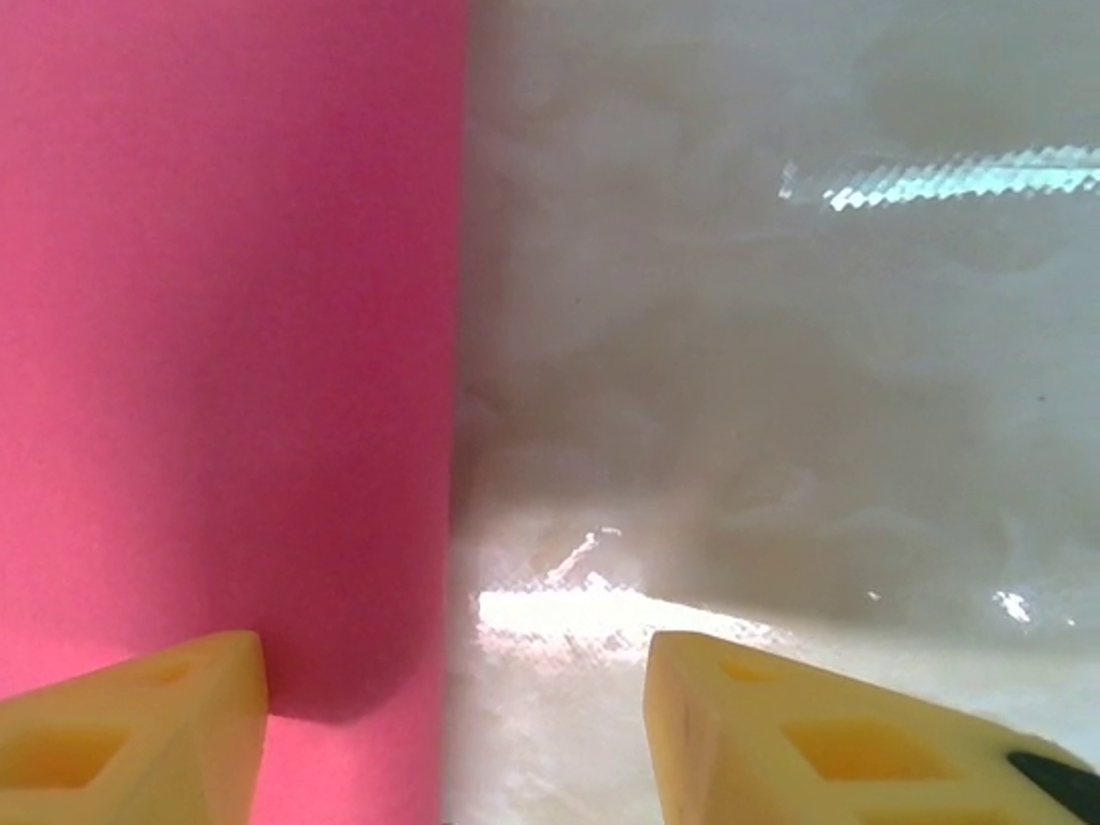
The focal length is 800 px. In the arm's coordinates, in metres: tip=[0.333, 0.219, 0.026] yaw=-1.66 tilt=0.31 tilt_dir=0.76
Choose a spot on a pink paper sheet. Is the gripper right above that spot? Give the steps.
Pink paper sheet: pixel (134, 116)
Spot straight below the gripper: (485, 596)
Offset right in the picture: about -0.033 m
Offset up in the picture: about 0.062 m
Picture right, in the arm's axes = (cos(yaw), sin(yaw)) = (cos(-1.66), sin(-1.66)) = (-0.089, -0.996)
Picture up, in the arm's axes = (-sin(yaw), cos(yaw)) = (0.996, -0.089)
Move = offset right * picture right + offset up * picture up = -0.033 * (-0.089, -0.996) + 0.062 * (0.996, -0.089) = (0.065, 0.027) m
Goal = tip + move = (0.333, 0.219) + (0.065, 0.027) = (0.398, 0.246) m
Length of the move = sqrt(0.065^2 + 0.027^2) = 0.070 m
Lined up (within 0.02 m)? 0.070 >= 0.02, so no
